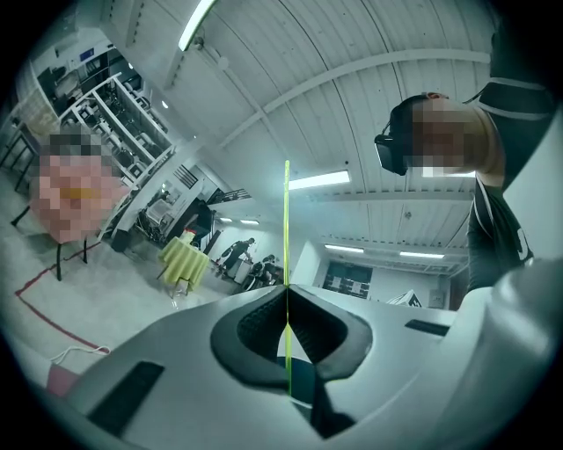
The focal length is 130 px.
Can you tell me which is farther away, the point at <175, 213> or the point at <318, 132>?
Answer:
the point at <175, 213>
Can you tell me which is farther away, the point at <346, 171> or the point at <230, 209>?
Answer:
the point at <230, 209>
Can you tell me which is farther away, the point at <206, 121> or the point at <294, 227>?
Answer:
the point at <294, 227>
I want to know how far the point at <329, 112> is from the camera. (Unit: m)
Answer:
about 1.44 meters
